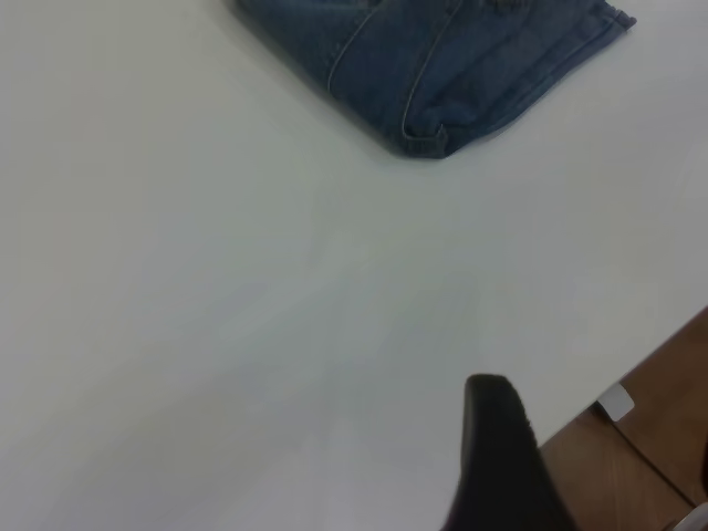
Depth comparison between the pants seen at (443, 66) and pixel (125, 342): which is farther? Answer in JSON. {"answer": "pants seen at (443, 66)"}
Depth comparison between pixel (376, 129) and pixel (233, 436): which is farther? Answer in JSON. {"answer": "pixel (376, 129)"}
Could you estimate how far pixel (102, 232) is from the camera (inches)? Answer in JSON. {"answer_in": 19.2}
